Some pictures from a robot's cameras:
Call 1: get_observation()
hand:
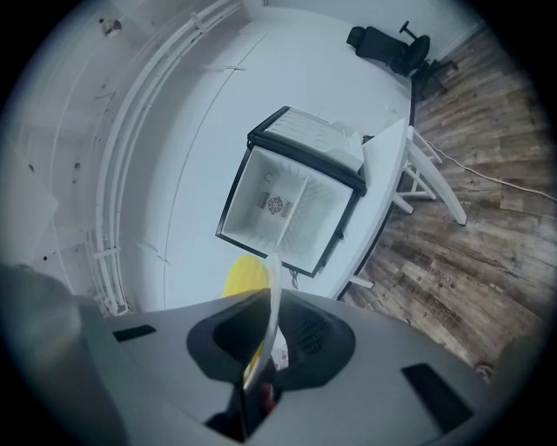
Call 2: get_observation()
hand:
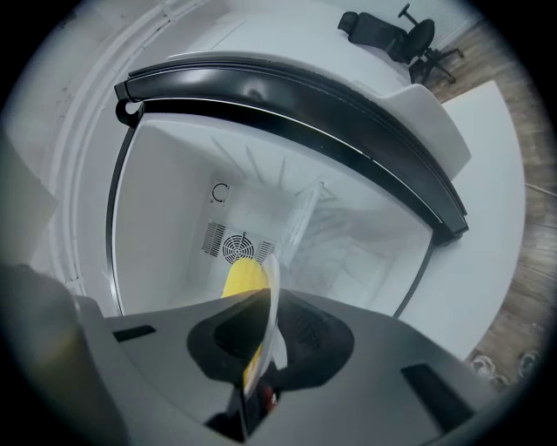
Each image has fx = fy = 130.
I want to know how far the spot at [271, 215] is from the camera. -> roughly 31.3 cm
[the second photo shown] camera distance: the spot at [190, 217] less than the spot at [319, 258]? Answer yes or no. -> yes
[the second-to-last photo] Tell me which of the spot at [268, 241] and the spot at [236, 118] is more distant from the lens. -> the spot at [236, 118]
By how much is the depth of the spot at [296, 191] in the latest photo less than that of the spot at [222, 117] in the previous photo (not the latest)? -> 76.9 cm
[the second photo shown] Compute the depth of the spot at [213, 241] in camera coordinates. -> roughly 31.6 cm
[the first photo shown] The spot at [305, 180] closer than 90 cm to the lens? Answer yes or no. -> yes
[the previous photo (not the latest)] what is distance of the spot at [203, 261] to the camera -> roughly 126.2 cm
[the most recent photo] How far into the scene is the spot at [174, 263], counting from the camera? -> roughly 26.2 cm
